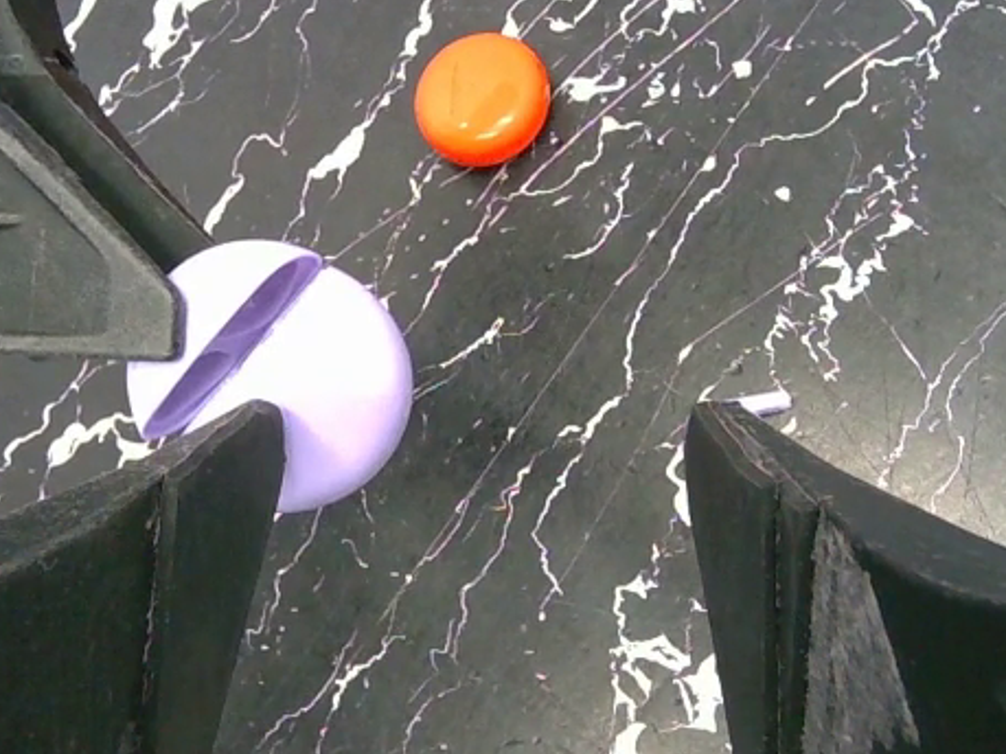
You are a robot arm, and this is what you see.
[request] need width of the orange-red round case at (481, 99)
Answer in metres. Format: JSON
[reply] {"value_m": 0.049}
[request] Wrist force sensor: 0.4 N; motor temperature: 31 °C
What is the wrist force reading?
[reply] The wrist force sensor reads 0.4 N.
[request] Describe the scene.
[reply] Two rounded objects, one glossy orange and one pale purple with a slot across it, rest on a black surface with white marble-like veining. Dark gripper parts reach in from the left and the lower corners. A small pale stick-like piece is partly hidden behind the right gripper finger.
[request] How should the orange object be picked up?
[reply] Grip it gently by opposite sides of its rim, since its glossy surface may be slippery.
